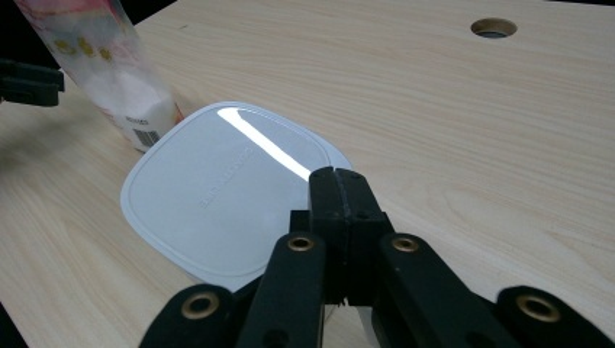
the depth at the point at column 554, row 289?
7.5 inches
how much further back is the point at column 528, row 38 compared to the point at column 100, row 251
3.6 inches
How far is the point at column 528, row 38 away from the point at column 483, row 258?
11.3 inches
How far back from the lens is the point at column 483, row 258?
8.2 inches
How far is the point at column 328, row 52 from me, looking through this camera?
15.7 inches
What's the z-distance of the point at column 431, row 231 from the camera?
9.0 inches
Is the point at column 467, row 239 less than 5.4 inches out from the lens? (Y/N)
N
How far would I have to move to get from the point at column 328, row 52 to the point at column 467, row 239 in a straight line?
11.1 inches
